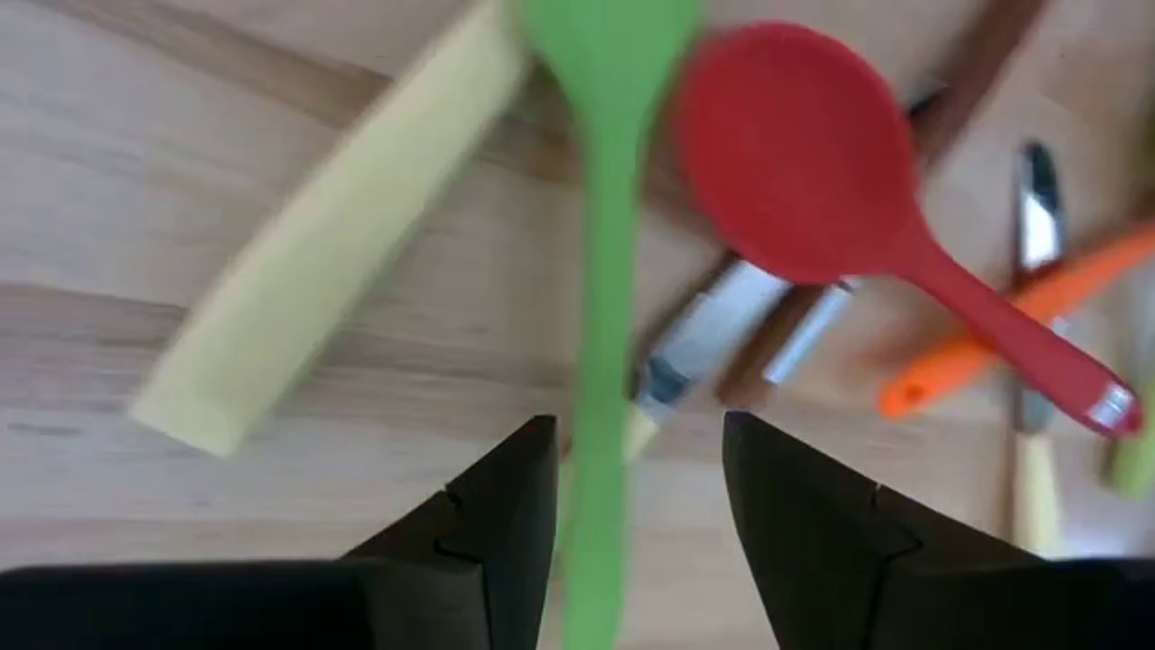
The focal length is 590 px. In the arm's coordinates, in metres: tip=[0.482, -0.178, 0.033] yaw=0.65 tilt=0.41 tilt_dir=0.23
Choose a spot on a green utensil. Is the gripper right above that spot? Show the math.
Green utensil: pixel (605, 271)
Where the gripper would land: (606, 391)
Gap right in the image ~ 0.001 m
Gap up in the image ~ 0.026 m
Image right, in the arm's axes = (cos(yaw), sin(yaw)) = (cos(0.65), sin(0.65)) = (0.796, 0.605)
Image up, in the arm's axes = (-sin(yaw), cos(yaw)) = (-0.605, 0.796)
Move = gap right * image right + gap up * image up = 0.001 * (0.796, 0.605) + 0.026 * (-0.605, 0.796) = (-0.015, 0.021) m
Goal = tip + move = (0.482, -0.178) + (-0.015, 0.021) = (0.467, -0.157) m
Distance to move = sqrt((-0.015)**2 + 0.021**2) = 0.026 m
Lined up (within 0.02 m)? 0.026 >= 0.02, so no
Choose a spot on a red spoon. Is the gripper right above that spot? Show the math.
Red spoon: pixel (794, 152)
Where the gripper would land: (606, 391)
Gap right in the image ~ 0.038 m
Gap up in the image ~ 0.045 m
Image right, in the arm's axes = (cos(yaw), sin(yaw)) = (cos(0.65), sin(0.65)) = (0.796, 0.605)
Image up, in the arm's axes = (-sin(yaw), cos(yaw)) = (-0.605, 0.796)
Move = gap right * image right + gap up * image up = 0.038 * (0.796, 0.605) + 0.045 * (-0.605, 0.796) = (0.003, 0.059) m
Goal = tip + move = (0.482, -0.178) + (0.003, 0.059) = (0.485, -0.119) m
Distance to move = sqrt(0.003**2 + 0.059**2) = 0.059 m
Lined up (within 0.02 m)? 0.059 >= 0.02, so no
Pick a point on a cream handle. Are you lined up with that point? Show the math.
Cream handle: pixel (327, 237)
Where the gripper would land: (606, 391)
Gap right in the image ~ -0.046 m
Gap up in the image ~ 0.037 m
Image right, in the arm's axes = (cos(yaw), sin(yaw)) = (cos(0.65), sin(0.65)) = (0.796, 0.605)
Image up, in the arm's axes = (-sin(yaw), cos(yaw)) = (-0.605, 0.796)
Move = gap right * image right + gap up * image up = -0.046 * (0.796, 0.605) + 0.037 * (-0.605, 0.796) = (-0.059, 0.002) m
Goal = tip + move = (0.482, -0.178) + (-0.059, 0.002) = (0.423, -0.176) m
Distance to move = sqrt((-0.059)**2 + 0.002**2) = 0.059 m
Lined up (within 0.02 m)? 0.059 >= 0.02, so no
